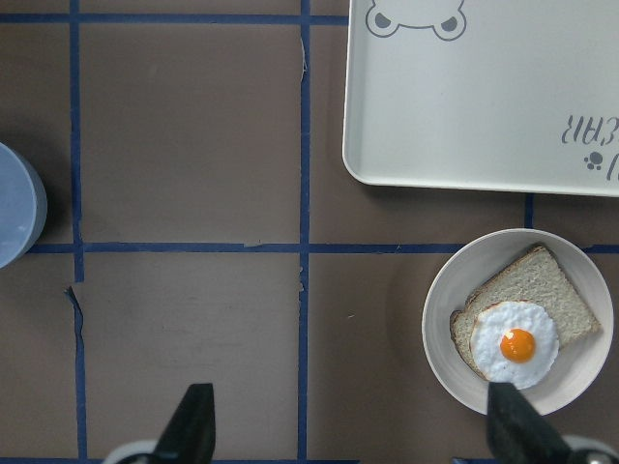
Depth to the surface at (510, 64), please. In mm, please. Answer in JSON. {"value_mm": 467}
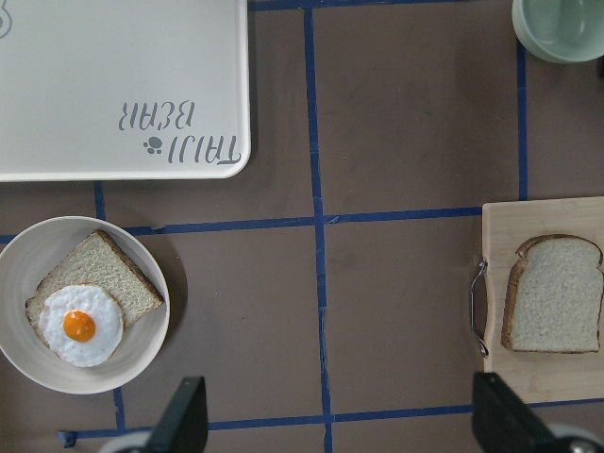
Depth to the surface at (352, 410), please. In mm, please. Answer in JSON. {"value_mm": 522}
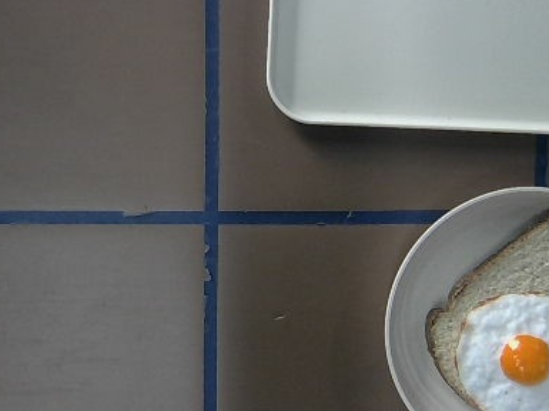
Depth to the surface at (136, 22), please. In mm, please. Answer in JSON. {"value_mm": 466}
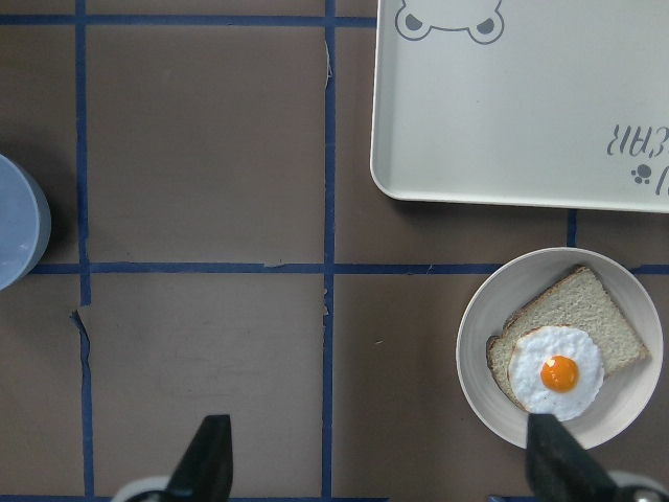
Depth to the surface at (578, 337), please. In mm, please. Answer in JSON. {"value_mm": 457}
